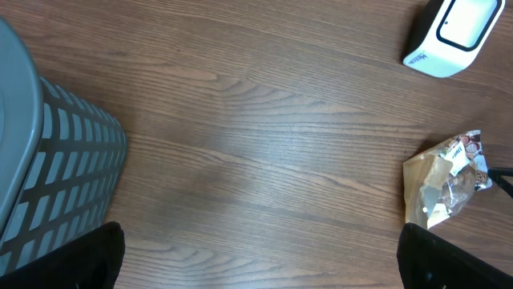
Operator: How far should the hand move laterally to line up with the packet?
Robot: Right by 29.7 centimeters
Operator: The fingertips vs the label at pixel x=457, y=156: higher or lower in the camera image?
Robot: Lower
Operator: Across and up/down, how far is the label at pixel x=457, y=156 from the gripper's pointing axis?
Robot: Right by 31.7 centimeters / down by 12.5 centimeters
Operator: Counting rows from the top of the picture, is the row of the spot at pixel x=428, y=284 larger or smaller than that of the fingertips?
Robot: Larger
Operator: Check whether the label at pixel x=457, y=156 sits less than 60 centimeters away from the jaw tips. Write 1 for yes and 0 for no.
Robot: 1
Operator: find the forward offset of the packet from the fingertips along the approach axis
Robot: 27.7 centimeters
